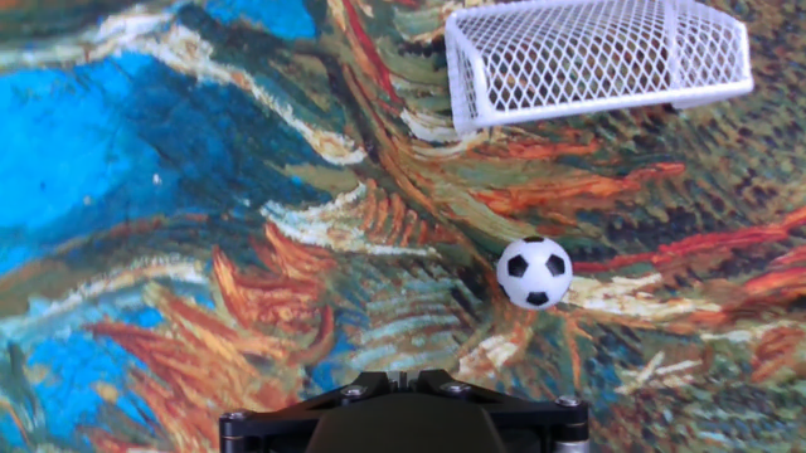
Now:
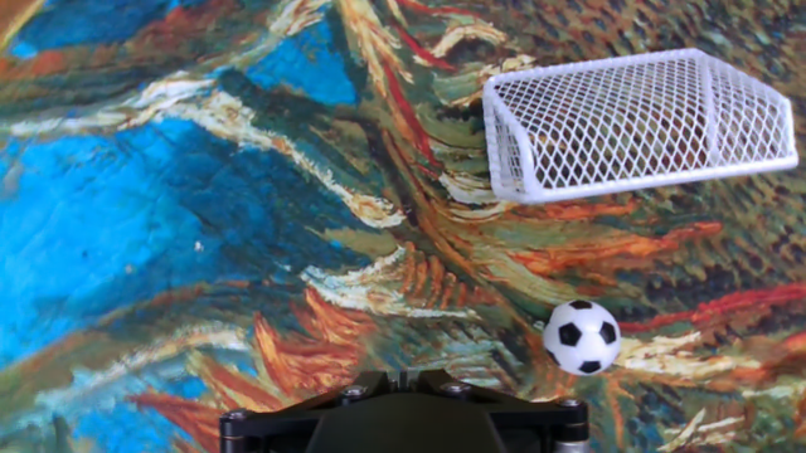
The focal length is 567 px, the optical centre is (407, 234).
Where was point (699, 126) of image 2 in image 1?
[661, 61]
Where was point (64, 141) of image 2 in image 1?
[22, 74]
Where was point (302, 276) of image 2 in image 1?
[262, 211]
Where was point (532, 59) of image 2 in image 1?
out of view
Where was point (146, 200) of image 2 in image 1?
[105, 133]
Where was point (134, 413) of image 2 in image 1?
[89, 342]
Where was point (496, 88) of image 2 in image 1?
[458, 23]
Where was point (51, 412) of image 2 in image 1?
[6, 340]
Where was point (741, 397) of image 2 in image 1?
[699, 340]
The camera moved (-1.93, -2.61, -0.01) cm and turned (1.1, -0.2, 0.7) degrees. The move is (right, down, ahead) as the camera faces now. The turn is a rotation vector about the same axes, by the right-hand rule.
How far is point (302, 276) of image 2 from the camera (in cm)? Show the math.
In image 1: (262, 211)
Lens distortion: small
With the camera's turn undone = (262, 211) rotated by (-1.1, 0.2, -0.7) degrees = (264, 224)
Shift in y = 224 - 276 = -52 px
Pixels from centre = 224 - 234 = -10 px
Depth = (focal length * move down - pixels from centre * move ahead) / shift = (567 * (-2.61) - (-10) * (-0.01)) / (-52) = (-1479.87 - 0.1) / (-52) = -1479.97 / (-52) = 28.5 cm
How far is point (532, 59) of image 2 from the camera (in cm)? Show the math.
In image 1: out of view, so can't triangulate
Depth by eye ≈ 28.1 cm
